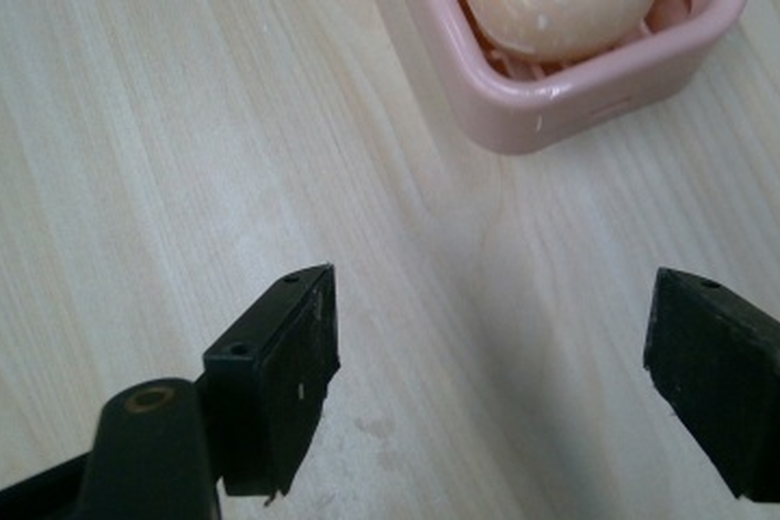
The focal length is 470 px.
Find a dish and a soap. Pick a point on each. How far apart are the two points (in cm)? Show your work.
Dish: pixel (551, 102), depth ≈ 12.3 cm
Soap: pixel (555, 24), depth ≈ 12.0 cm
Gap in the image plane ≈ 1.9 cm
Depth gap = 12.3 - 12.0 = 0.3 cm
Straight-line distance = sqrt(gap in the image plane^2 + depth gap^2) = sqrt(1.9^2 + 0.3^2) = 1.9 cm
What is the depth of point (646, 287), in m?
0.150
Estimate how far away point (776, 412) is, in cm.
6.5
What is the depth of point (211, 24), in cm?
16.6
